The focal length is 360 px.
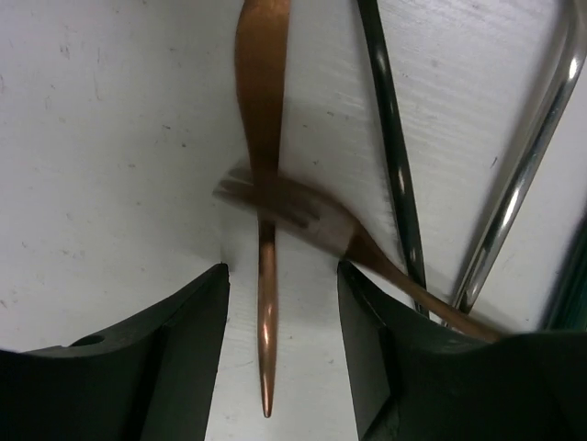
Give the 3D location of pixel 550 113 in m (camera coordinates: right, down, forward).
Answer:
(0.079, -0.033, 0.110)

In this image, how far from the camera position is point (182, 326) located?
0.087m

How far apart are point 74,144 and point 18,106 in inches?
0.75

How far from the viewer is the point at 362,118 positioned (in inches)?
4.49

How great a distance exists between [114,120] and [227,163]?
3.9 centimetres

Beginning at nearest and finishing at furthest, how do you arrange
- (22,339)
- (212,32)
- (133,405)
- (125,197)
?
(133,405), (212,32), (125,197), (22,339)

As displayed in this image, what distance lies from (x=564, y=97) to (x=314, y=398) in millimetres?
185

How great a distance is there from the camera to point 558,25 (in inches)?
3.85

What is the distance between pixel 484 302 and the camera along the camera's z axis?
0.159m

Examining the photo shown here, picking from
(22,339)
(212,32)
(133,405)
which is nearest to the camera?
(133,405)

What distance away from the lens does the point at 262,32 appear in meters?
0.101

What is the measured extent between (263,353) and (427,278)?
8.8cm

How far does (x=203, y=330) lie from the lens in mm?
105

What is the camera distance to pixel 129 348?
0.216 ft

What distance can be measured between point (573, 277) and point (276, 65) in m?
0.144

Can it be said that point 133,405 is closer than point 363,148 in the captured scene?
Yes

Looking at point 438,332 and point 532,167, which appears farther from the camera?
point 532,167

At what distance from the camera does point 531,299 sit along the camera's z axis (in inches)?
6.17

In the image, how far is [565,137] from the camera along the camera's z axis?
0.116 metres

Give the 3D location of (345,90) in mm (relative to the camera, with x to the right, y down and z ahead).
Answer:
(16, -39, 109)

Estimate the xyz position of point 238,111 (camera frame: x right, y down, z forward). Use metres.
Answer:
(-0.017, -0.034, 0.115)

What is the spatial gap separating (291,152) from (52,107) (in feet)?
0.257
